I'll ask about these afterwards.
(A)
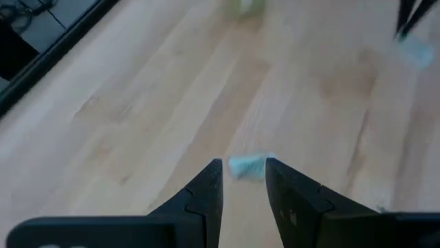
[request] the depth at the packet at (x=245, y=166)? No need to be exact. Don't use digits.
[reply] Twenty-seven centimetres
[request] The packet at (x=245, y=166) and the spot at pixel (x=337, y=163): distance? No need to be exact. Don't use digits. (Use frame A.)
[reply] Eleven centimetres
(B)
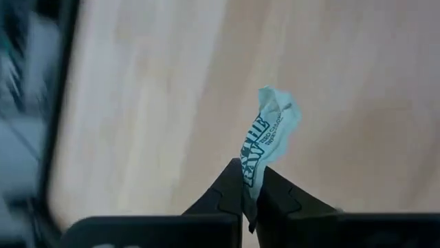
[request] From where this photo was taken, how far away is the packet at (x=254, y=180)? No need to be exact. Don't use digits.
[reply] Eight centimetres
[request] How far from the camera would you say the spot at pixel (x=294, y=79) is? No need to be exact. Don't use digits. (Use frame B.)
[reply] Nineteen centimetres
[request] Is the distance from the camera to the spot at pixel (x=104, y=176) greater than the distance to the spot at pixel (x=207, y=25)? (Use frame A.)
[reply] No
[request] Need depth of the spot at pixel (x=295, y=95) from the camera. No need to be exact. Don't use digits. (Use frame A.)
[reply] Thirty-one centimetres
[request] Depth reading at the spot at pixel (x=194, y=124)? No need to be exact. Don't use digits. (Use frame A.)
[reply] Thirty-one centimetres
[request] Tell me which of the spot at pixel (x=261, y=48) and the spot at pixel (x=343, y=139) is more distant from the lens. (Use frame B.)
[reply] The spot at pixel (x=261, y=48)
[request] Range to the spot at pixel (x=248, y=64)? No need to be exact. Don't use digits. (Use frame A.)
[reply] Thirty-four centimetres
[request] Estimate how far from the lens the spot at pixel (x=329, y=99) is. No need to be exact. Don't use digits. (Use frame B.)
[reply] Seventeen centimetres
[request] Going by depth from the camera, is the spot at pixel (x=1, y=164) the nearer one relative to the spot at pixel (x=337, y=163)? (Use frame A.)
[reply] No
